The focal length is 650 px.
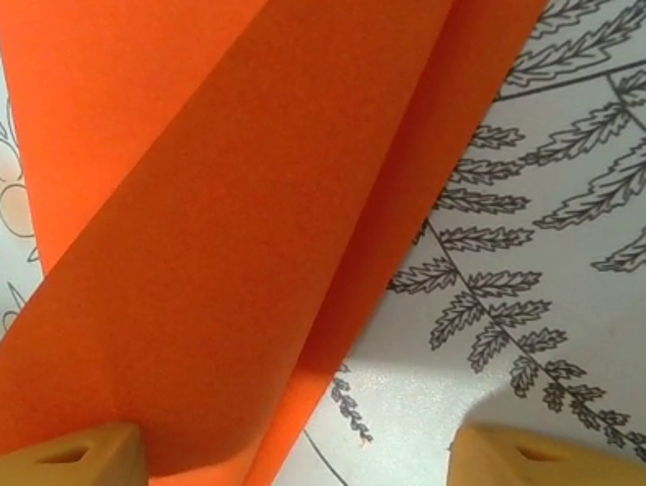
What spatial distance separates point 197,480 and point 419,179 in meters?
0.061

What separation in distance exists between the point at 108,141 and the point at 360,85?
48 millimetres

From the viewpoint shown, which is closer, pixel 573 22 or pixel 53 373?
pixel 573 22

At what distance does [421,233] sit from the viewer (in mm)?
85

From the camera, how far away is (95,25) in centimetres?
9.3

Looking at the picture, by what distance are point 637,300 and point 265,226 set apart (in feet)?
0.145

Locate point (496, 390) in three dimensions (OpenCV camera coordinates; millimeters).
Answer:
(23, 20, 88)

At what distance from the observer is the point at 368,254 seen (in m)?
0.087

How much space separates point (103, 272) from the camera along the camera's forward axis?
0.279ft

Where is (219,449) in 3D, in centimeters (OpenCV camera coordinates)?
(-1.6, 3.1, 9.9)

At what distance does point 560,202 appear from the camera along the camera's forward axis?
0.246 ft

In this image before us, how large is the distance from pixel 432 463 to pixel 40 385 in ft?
0.192

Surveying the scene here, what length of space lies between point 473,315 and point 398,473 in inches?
1.24

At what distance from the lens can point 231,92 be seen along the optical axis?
7.4 centimetres

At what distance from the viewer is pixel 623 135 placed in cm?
6.9

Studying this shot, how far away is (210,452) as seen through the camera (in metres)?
0.099

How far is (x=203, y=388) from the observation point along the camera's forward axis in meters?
0.091

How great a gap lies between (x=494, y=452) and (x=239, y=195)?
4.5cm

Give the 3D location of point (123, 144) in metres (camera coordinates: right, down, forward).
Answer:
(-0.031, -0.015, 0.099)

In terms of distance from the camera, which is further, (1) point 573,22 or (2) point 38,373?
(2) point 38,373
